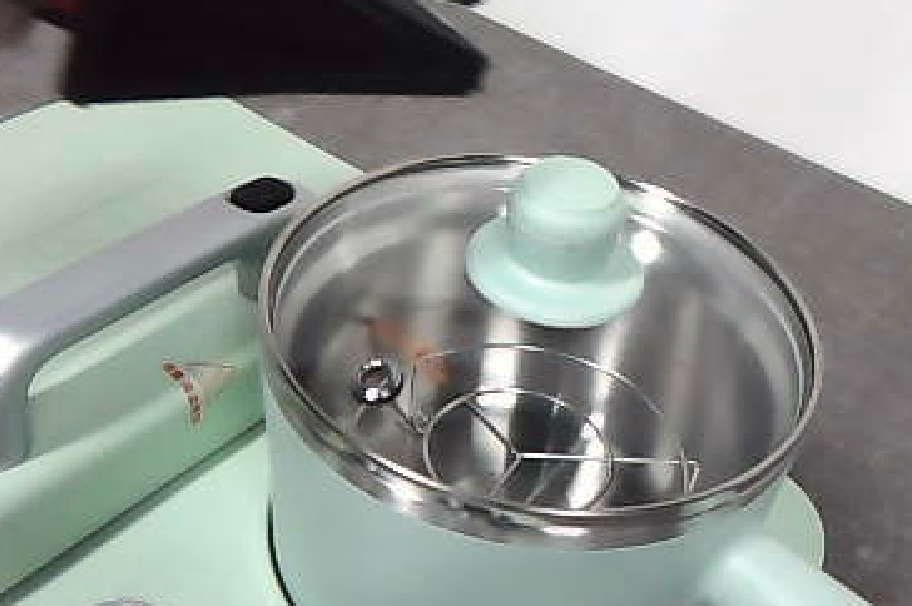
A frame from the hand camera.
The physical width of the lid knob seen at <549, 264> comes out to 0.042 metres.
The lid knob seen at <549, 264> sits 0.291 metres from the camera.
